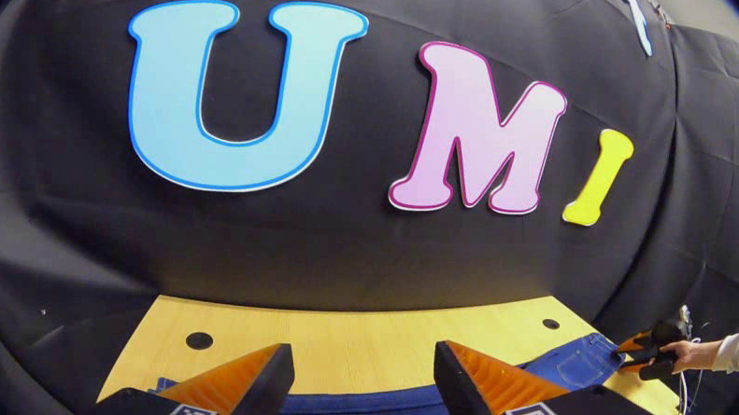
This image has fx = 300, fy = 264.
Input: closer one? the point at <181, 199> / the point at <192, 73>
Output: The point at <192, 73>.
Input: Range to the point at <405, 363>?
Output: Approximately 46.5 centimeters.
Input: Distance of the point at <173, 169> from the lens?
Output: Approximately 37.5 centimeters.
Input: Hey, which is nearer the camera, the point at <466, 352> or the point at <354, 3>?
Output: The point at <466, 352>.
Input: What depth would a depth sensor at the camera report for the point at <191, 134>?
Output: Approximately 36.1 centimeters.
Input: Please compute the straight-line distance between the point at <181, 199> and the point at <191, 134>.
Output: Approximately 12.0 centimeters.
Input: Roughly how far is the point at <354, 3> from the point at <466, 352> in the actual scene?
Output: Approximately 48.1 centimeters.
